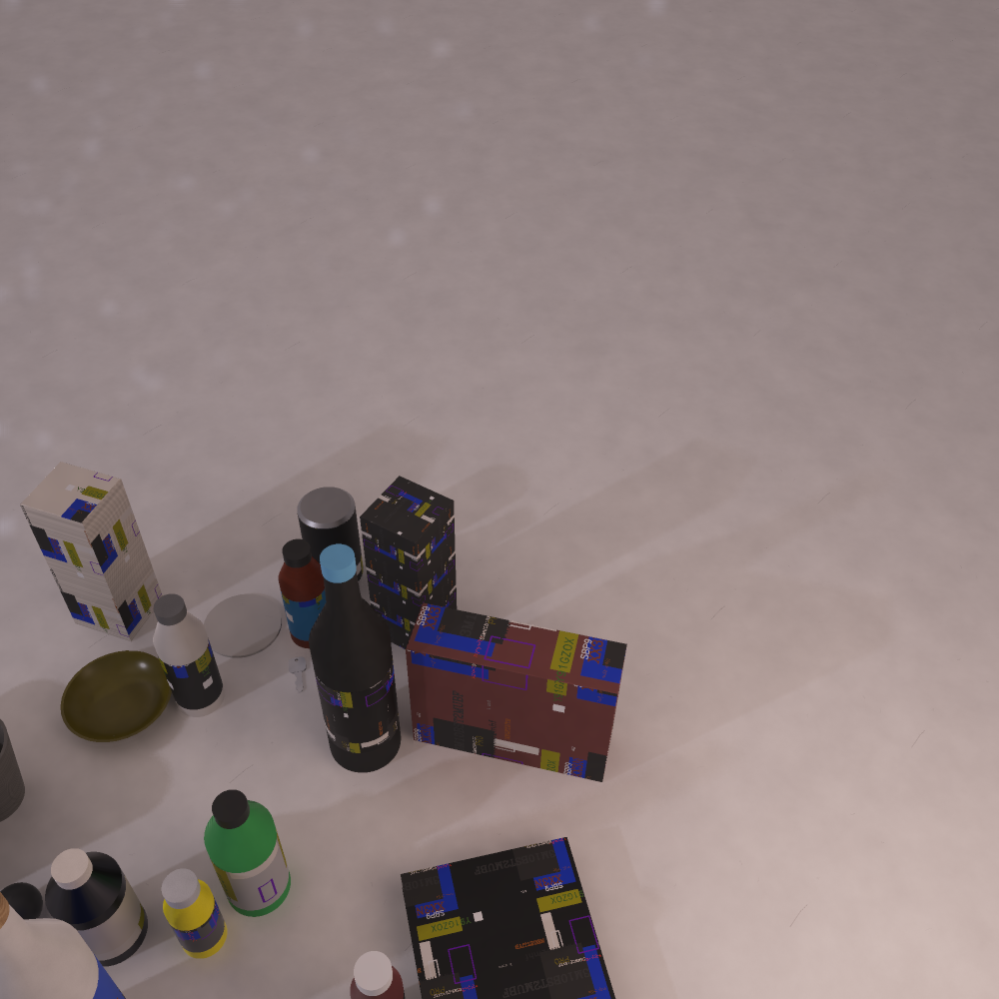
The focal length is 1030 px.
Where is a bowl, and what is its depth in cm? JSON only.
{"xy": [115, 696], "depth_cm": 113.4}
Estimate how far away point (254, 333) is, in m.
1.598
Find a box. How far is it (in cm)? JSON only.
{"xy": [513, 690], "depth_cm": 99.2}
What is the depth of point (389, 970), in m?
0.812
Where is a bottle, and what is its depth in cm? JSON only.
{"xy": [187, 657], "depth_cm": 104.7}
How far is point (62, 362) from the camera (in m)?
1.543
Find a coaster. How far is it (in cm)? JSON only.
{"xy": [243, 625], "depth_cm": 120.3}
